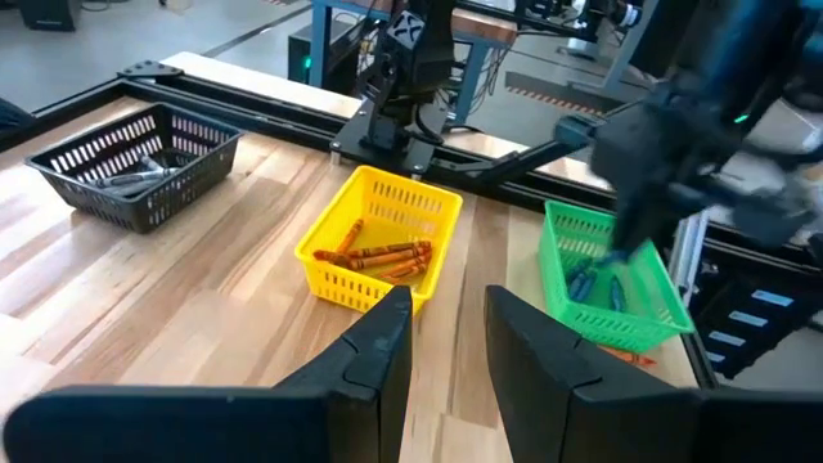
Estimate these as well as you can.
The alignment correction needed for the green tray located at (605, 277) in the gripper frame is 20.2 cm right and 14.7 cm down.
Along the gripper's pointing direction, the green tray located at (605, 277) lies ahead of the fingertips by 32.4 cm.
